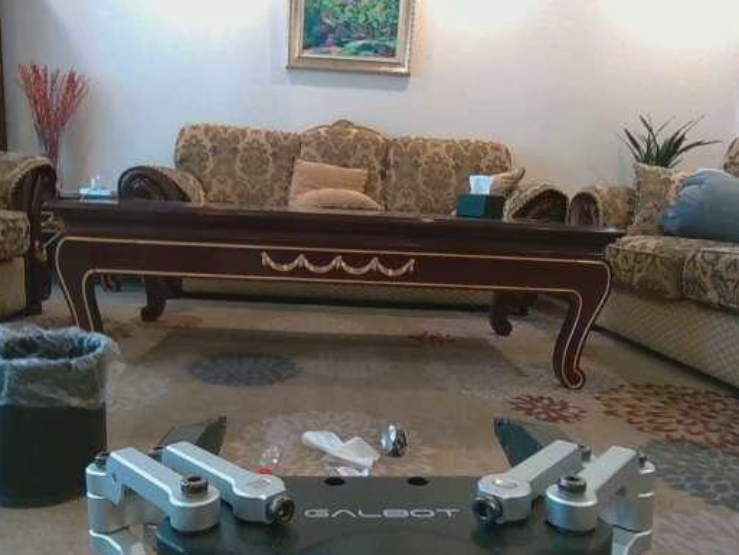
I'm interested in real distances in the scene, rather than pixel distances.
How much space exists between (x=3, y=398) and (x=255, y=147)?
8.930ft

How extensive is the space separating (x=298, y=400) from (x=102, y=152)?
2.830 meters

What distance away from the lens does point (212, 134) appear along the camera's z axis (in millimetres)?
3408

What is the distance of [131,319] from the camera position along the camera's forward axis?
238.0 cm

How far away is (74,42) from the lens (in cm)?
353.0

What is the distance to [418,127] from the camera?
3797mm

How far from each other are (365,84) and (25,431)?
324.5 cm

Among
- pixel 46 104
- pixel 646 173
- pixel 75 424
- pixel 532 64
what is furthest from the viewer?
pixel 532 64

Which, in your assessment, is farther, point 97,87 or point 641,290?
point 97,87

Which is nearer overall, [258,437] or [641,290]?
[258,437]

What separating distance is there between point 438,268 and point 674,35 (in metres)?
3.185

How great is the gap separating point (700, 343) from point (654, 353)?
0.374 metres

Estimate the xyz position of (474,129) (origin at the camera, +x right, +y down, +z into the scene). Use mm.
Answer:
(691, -983, 3829)

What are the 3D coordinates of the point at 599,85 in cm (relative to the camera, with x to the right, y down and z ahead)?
(151.6, -126.5, 385.8)

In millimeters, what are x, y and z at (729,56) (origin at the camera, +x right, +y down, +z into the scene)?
(2370, -1454, 3906)

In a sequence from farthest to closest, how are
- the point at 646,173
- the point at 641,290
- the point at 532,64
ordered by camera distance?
1. the point at 532,64
2. the point at 646,173
3. the point at 641,290

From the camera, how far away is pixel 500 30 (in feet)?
12.331

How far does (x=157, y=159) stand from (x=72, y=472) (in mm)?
3033

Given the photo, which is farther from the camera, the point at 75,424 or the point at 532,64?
the point at 532,64

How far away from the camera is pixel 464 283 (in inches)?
68.83

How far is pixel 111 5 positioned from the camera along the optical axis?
352.2cm

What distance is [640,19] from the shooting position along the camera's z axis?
3825 millimetres

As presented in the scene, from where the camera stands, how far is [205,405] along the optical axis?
1475 mm
